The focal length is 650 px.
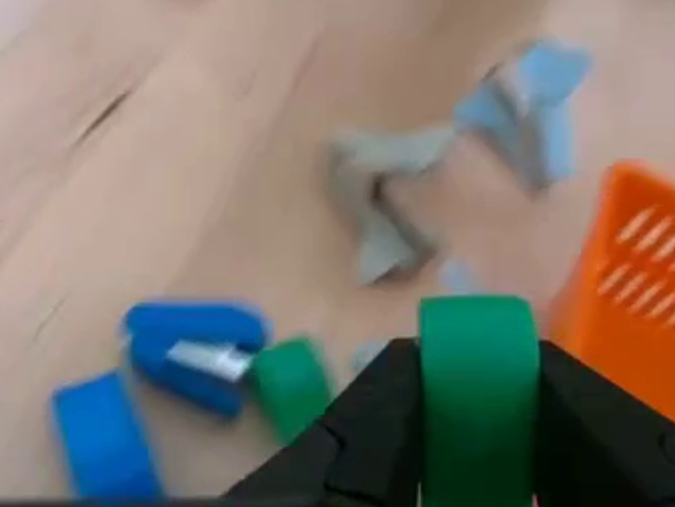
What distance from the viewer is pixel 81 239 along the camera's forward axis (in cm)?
21.0

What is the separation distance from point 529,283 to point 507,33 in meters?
0.139

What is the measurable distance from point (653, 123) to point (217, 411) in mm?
237

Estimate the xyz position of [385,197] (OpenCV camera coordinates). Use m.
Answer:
(0.017, -0.019, 0.224)

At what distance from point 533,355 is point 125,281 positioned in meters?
0.147

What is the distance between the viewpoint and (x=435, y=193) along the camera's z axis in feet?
0.803

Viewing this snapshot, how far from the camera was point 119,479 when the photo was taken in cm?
16.0

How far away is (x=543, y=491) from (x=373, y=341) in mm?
122

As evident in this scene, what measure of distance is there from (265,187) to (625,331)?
13.9 centimetres

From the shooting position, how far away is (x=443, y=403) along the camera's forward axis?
0.088 metres

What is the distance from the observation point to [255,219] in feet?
0.737

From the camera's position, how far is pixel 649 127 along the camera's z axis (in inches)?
11.45

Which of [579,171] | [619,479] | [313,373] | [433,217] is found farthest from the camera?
[579,171]

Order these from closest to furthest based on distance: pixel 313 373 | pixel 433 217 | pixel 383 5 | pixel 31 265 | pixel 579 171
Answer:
1. pixel 313 373
2. pixel 31 265
3. pixel 433 217
4. pixel 579 171
5. pixel 383 5

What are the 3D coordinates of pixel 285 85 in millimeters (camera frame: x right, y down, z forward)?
(-20, -66, 260)

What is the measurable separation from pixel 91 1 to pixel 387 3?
0.405ft

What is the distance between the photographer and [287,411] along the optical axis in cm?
17.3

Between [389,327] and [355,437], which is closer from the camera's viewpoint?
[355,437]

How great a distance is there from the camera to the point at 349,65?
0.894 feet

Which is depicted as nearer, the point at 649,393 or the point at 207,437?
the point at 207,437

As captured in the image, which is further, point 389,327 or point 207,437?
point 389,327

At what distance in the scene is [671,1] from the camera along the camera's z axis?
352mm

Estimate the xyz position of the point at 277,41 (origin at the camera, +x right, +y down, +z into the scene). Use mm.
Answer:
(-24, -87, 271)
